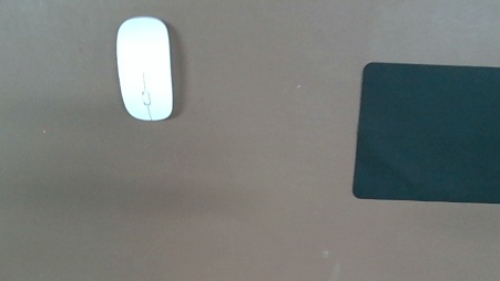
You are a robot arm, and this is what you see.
Guess the length of the white mouse at (142, 37). Roughly is fine. Tell me briefly. From one end to the other, the white mouse at (142, 37) is roughly 0.11 m.
How wide is the white mouse at (142, 37) where the fingers would close on it? Roughly is fine. Tell me briefly. The white mouse at (142, 37) is roughly 0.06 m across.
